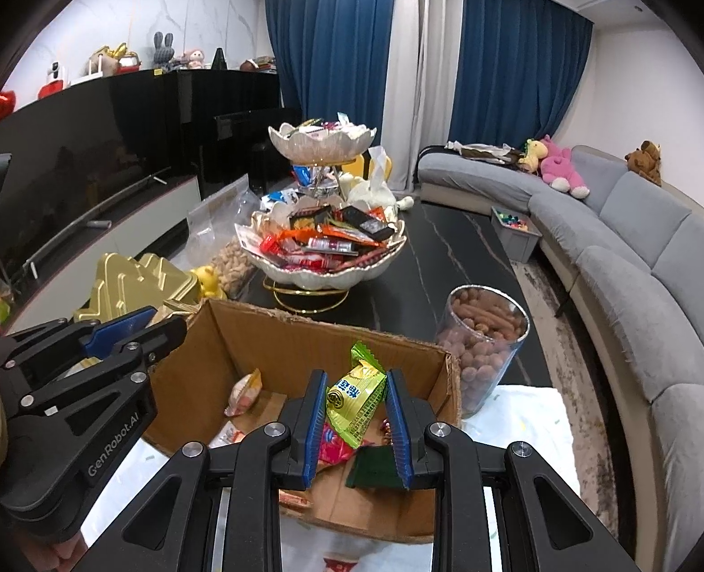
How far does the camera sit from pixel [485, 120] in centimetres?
~191 cm
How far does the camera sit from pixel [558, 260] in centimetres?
~108 cm
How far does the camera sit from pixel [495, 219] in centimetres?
~148 cm
